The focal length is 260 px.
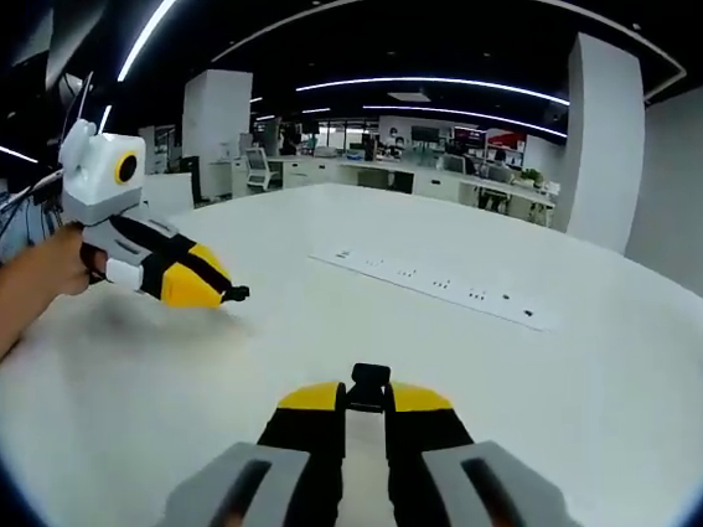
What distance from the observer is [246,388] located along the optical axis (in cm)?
14.4

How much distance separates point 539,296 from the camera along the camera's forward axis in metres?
0.26

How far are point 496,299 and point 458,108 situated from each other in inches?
229.86

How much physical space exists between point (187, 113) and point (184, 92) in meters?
0.71

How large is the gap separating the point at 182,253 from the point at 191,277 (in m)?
0.04

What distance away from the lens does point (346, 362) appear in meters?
0.17

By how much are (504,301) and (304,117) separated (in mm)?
5740

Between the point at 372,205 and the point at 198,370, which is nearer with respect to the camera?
the point at 198,370

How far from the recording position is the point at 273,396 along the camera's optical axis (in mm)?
142

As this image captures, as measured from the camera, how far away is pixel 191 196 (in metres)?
1.73

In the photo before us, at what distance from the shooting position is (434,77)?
3.51 metres

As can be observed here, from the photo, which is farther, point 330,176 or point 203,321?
point 330,176

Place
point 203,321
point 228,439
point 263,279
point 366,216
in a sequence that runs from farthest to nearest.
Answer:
point 366,216, point 263,279, point 203,321, point 228,439

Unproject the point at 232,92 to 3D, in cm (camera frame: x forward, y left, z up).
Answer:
(366.1, 221.8, 313.8)

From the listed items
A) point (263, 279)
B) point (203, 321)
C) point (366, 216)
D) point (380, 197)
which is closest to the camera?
point (203, 321)

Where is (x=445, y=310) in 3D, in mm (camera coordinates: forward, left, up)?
(235, -90, -45)

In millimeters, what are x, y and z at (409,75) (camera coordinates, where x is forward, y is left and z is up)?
(3666, -982, 3365)

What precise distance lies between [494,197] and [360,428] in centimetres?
465.5

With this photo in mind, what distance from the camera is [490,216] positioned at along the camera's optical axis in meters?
0.65

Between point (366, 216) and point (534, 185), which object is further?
point (534, 185)

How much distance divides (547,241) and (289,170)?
9.223 ft

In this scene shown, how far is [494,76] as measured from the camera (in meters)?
2.98

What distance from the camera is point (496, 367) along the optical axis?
16.4 centimetres
